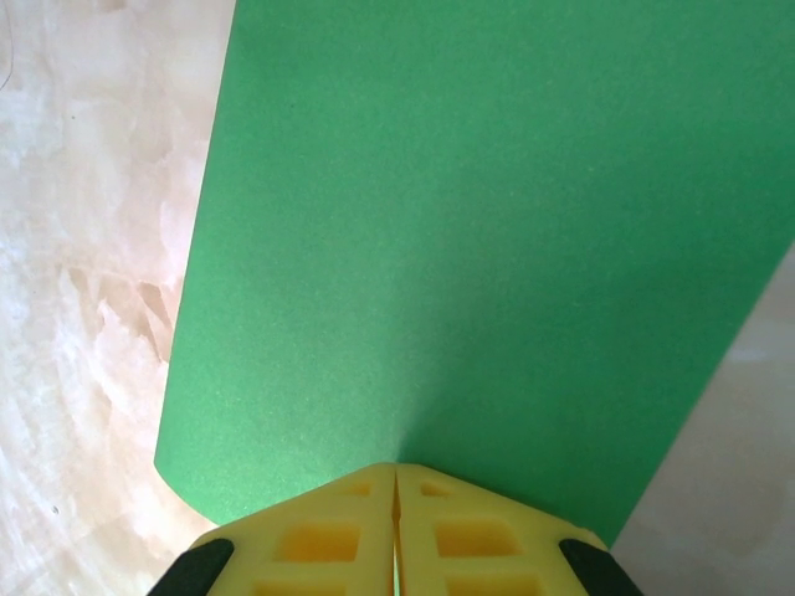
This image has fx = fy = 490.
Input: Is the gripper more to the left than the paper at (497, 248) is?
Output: Yes
